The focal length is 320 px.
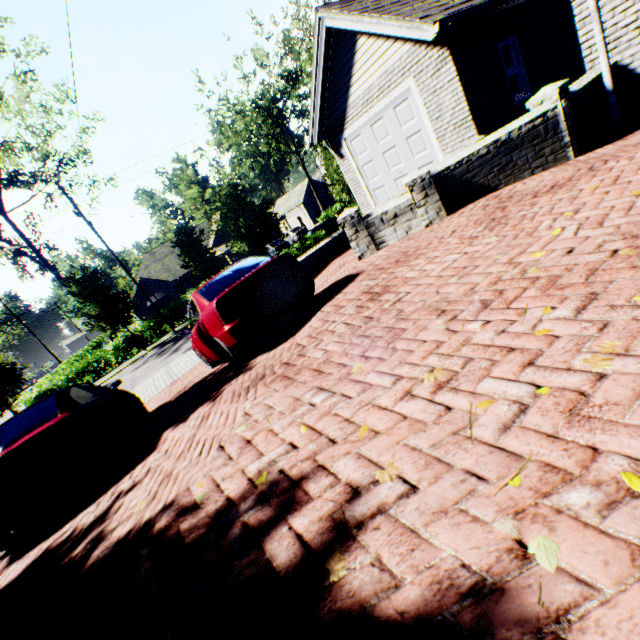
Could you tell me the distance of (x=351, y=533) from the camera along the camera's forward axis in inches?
62.9

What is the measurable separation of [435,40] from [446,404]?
9.32 m

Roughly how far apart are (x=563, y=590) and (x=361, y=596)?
74cm

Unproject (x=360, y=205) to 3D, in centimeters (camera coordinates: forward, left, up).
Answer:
(1274, -161, 456)

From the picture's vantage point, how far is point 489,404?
5.95ft

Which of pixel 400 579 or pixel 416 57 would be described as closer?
pixel 400 579

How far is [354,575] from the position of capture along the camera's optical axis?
1.42 m

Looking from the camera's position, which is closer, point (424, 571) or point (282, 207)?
point (424, 571)

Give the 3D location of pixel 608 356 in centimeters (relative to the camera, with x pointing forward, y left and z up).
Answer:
(168, -151, -19)

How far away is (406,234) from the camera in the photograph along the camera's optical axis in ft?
19.5

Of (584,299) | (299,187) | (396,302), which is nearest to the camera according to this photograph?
(584,299)

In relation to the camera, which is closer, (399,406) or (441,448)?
(441,448)

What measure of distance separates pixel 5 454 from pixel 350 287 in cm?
517

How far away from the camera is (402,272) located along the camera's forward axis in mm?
4453

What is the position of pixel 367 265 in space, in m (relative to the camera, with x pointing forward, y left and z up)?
(5.76, -0.86, 0.98)

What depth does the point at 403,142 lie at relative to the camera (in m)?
9.84

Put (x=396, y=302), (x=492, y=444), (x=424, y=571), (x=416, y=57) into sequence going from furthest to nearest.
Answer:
1. (x=416, y=57)
2. (x=396, y=302)
3. (x=492, y=444)
4. (x=424, y=571)

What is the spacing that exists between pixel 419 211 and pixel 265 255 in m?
12.9

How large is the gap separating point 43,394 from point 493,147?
29563 mm

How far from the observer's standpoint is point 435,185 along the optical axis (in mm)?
5477

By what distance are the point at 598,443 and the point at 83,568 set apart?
12.5 feet

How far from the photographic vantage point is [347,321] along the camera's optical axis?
3.99m

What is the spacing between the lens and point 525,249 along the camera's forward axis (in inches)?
123
